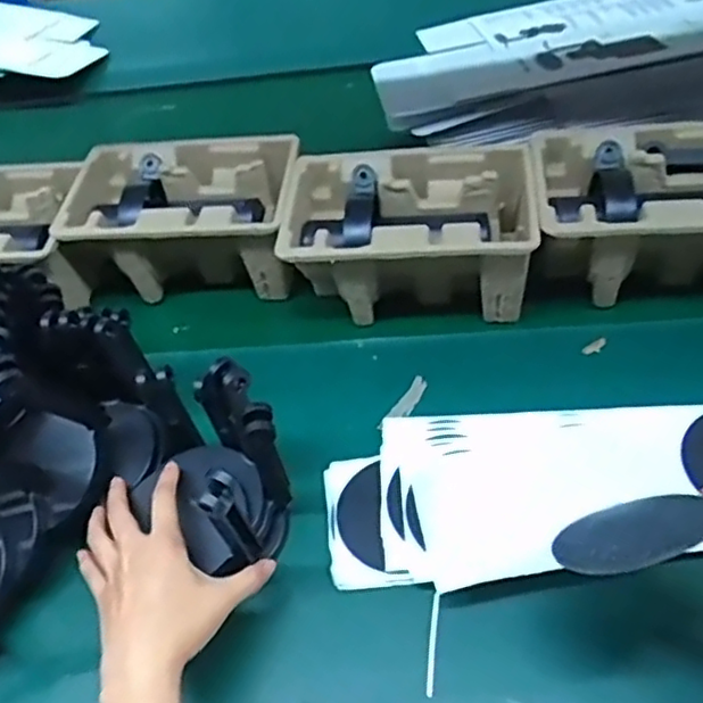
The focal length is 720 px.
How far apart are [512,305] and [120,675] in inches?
17.04

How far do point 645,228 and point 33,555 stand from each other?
55.1cm

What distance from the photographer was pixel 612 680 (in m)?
0.469

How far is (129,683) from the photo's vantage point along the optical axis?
415 millimetres

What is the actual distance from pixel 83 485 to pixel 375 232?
0.318 metres

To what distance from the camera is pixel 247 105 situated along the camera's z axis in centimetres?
101.2

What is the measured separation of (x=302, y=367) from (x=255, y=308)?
0.414 feet

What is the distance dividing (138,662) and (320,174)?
460 mm

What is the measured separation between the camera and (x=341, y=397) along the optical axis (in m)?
0.630

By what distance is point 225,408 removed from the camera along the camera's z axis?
515mm

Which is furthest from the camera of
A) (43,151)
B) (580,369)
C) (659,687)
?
(43,151)

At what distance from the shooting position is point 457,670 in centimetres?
48.4

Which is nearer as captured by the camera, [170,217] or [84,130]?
[170,217]

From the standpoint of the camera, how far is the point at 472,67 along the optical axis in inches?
30.44

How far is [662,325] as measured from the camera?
25.29 inches

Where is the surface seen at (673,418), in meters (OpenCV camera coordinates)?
(0.255, 0.053, 0.570)

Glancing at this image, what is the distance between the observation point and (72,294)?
70.4 cm

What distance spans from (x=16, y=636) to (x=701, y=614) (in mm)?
494

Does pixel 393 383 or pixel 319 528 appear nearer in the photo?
pixel 319 528

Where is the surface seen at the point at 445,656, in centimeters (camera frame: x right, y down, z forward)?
(6.3, 20.6, 48.7)

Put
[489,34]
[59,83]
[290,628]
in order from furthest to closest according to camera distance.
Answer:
[59,83] → [489,34] → [290,628]

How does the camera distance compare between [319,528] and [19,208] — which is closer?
[319,528]

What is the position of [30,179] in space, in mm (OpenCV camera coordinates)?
(-346, -185, 776)
